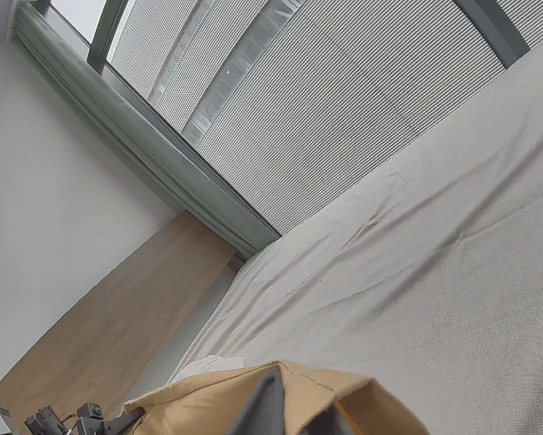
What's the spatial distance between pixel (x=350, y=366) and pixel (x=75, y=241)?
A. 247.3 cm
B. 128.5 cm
B. 128.5 cm
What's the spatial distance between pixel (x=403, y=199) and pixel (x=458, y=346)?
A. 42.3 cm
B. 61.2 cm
A. 42.3 cm
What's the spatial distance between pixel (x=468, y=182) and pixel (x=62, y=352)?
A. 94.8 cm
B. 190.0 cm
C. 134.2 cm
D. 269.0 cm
C. 134.2 cm
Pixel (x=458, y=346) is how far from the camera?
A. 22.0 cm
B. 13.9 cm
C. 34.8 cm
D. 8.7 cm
A. 22.0 cm
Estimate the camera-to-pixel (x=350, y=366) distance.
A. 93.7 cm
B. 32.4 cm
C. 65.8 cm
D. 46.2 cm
B. 32.4 cm
